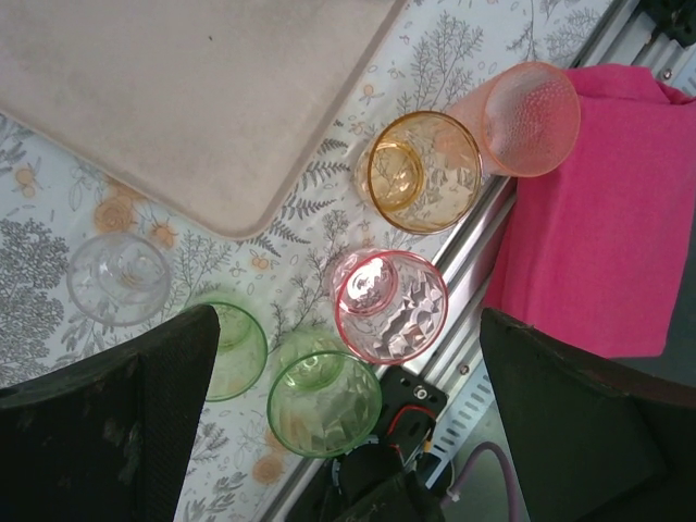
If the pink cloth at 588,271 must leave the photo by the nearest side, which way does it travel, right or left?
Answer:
right
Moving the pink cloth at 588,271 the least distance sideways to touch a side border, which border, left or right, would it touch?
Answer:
right
